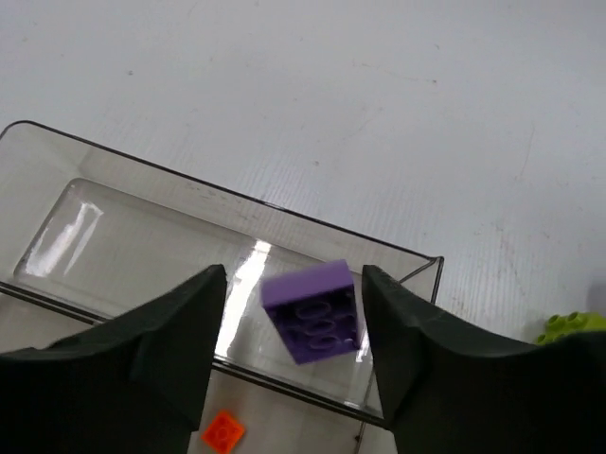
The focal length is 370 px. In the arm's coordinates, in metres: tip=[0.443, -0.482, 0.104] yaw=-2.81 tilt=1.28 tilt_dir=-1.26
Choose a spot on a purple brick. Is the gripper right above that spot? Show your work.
Purple brick: pixel (308, 303)
Going straight down, the gripper lands at: (286, 310)
Error right in the picture ≈ 0.005 m
Error up in the picture ≈ -0.016 m
Picture right, in the arm's axes = (cos(yaw), sin(yaw)) = (cos(-2.81), sin(-2.81)) = (-0.946, -0.326)
Picture up, in the arm's axes = (-sin(yaw), cos(yaw)) = (0.326, -0.946)
Move = error right * picture right + error up * picture up = 0.005 * (-0.946, -0.326) + (-0.016) * (0.326, -0.946) = (-0.010, 0.014) m
Target = tip + move = (0.443, -0.482) + (-0.010, 0.014) = (0.433, -0.468) m
Length of the move = sqrt((-0.010)^2 + 0.014^2) = 0.017 m
Lined up (within 0.02 m)? 0.017 < 0.02, so yes
